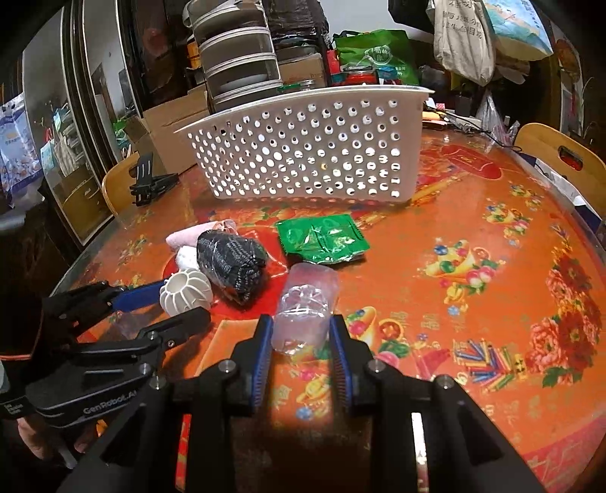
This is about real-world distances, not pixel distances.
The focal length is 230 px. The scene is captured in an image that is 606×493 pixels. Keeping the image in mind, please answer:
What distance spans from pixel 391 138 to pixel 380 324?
15.3cm

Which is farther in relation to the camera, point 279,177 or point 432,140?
point 432,140

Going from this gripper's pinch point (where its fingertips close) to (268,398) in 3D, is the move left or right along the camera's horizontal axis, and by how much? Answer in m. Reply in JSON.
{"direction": "left", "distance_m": 0.020}

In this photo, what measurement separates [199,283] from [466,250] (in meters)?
0.223

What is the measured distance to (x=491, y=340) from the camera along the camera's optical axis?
0.358ft

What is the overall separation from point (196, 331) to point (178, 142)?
1.811ft

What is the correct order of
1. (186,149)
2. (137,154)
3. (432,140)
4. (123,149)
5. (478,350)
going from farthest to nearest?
(123,149) → (137,154) → (186,149) → (432,140) → (478,350)

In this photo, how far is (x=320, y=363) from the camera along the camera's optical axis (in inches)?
5.10

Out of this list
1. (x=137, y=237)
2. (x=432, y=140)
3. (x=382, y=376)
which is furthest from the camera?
(x=432, y=140)

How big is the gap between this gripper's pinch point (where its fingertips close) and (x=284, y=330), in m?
0.013

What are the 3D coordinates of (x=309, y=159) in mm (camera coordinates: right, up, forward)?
(9, 100, 216)

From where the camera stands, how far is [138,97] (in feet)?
2.160

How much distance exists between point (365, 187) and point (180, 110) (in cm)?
54.8

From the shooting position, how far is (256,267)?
161 mm

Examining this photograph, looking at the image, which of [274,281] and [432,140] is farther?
[432,140]

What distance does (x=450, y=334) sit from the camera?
12.3 cm

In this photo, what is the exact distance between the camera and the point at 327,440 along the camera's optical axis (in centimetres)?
9.5

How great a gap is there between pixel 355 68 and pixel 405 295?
0.702 meters

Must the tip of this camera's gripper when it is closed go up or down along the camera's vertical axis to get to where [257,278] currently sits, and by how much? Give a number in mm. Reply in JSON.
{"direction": "up", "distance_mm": 24}

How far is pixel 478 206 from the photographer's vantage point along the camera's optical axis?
21.1 centimetres

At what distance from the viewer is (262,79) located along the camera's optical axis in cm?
56.7

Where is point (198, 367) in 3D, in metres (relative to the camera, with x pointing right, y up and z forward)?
(-0.071, -0.074, 0.138)

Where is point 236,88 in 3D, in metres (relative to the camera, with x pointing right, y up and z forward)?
(-0.205, 0.544, 0.569)

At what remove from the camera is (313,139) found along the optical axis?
0.195 metres

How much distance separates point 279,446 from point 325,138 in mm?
235

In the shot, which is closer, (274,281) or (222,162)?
(274,281)

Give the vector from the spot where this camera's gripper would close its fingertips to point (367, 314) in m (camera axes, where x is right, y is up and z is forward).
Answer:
(0.044, 0.000, 0.020)
